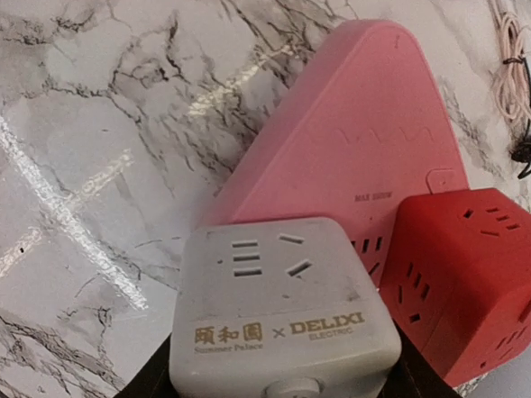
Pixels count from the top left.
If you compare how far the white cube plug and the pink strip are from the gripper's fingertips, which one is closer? The white cube plug
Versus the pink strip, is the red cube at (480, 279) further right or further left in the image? Right
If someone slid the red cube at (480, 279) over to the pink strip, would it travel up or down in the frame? Up
